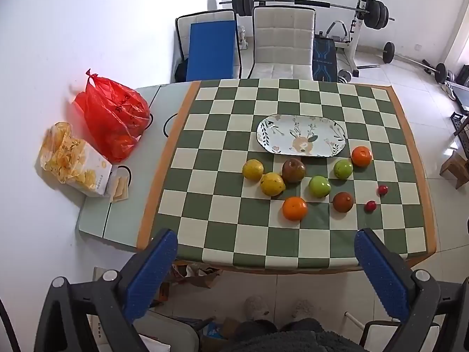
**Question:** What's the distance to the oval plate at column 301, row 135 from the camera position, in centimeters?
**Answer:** 66 cm.

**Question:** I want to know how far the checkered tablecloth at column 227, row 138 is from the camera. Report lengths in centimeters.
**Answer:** 67 cm.

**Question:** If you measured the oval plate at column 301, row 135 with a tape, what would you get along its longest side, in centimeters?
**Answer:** 28 cm.

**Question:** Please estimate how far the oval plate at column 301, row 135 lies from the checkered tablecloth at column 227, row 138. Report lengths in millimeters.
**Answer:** 232 mm.

